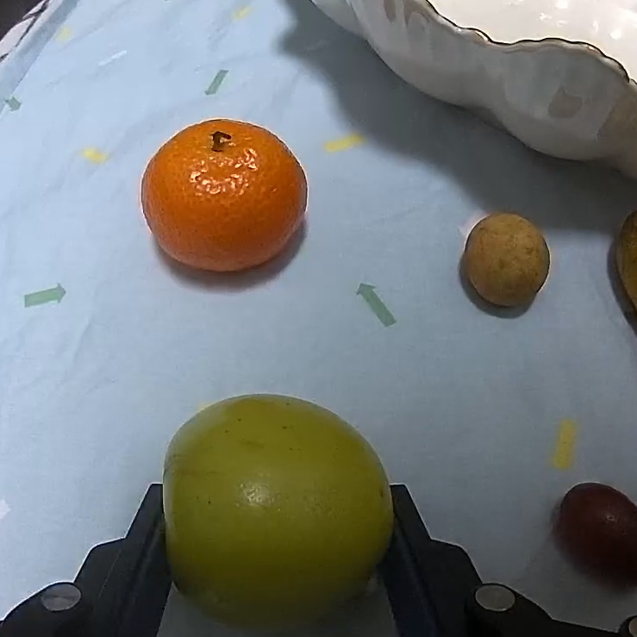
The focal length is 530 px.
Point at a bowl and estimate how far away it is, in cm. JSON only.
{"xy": [520, 5], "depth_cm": 22.0}
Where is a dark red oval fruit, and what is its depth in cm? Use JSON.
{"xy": [606, 533], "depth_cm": 10.3}
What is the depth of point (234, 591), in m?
0.08
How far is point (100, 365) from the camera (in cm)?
14.4
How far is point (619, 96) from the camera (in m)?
0.10
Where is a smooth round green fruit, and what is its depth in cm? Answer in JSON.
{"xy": [275, 495], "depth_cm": 8.4}
